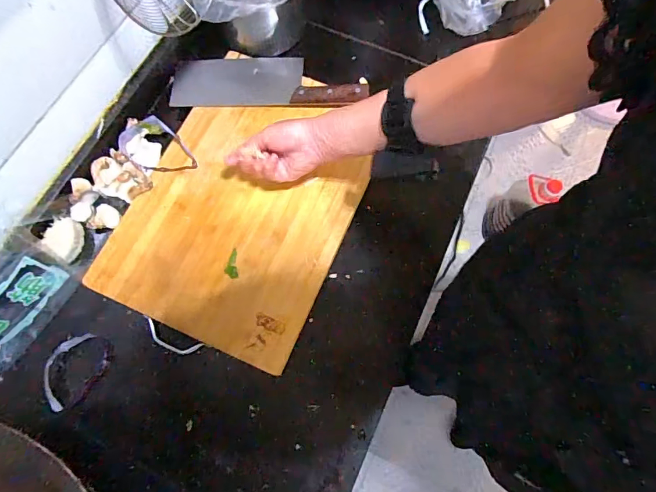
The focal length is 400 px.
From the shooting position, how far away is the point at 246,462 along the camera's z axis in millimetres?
482

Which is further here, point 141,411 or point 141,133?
point 141,133

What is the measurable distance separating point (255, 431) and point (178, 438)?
9.0cm

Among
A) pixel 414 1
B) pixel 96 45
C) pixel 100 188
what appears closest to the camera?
pixel 96 45

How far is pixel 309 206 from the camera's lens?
1.889 ft

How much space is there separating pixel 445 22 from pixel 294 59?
265mm

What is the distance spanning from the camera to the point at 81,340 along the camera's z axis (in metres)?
0.522

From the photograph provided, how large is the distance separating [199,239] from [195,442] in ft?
0.836

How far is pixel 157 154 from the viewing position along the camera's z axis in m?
0.609

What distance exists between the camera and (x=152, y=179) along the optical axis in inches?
22.68

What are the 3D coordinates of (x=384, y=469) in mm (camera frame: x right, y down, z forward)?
(160, 636, 1151)

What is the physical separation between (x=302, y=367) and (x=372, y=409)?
10.5cm

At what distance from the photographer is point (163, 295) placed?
525mm

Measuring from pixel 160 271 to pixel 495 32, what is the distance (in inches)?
28.99

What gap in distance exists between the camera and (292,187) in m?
0.586

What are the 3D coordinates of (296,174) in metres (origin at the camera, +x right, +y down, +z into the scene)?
(-0.042, -0.094, 0.530)

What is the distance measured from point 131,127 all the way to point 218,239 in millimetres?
217

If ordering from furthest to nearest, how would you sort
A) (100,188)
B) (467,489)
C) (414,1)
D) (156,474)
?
1. (467,489)
2. (414,1)
3. (100,188)
4. (156,474)

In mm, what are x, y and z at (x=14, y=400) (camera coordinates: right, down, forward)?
(-370, 183, 477)

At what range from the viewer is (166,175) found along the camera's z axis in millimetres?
582

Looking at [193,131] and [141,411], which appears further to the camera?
[193,131]

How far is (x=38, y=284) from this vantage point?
0.482m

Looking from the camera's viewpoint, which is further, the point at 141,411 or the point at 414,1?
the point at 414,1
